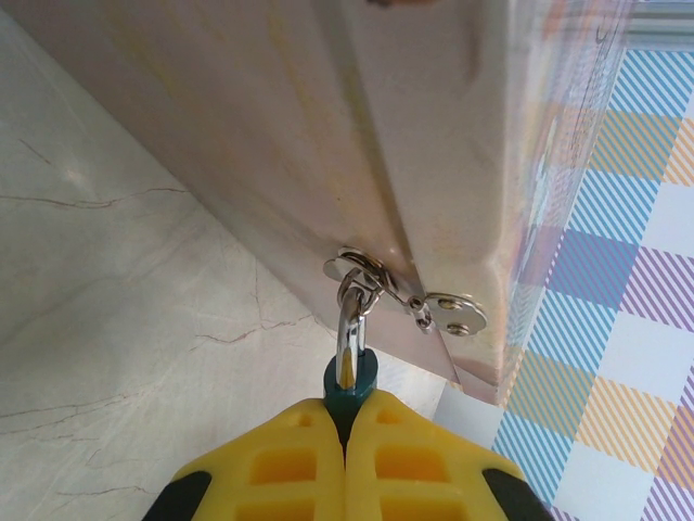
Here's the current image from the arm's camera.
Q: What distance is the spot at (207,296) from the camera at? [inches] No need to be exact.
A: The depth is 5 inches.
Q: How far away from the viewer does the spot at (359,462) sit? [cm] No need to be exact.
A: It's about 6 centimeters away.
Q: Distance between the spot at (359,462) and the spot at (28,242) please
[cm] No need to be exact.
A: Close to 8 centimeters.
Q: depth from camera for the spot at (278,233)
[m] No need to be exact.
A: Its depth is about 0.11 meters.
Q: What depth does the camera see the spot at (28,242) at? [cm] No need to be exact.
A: Approximately 9 centimeters.
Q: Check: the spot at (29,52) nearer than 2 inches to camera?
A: no
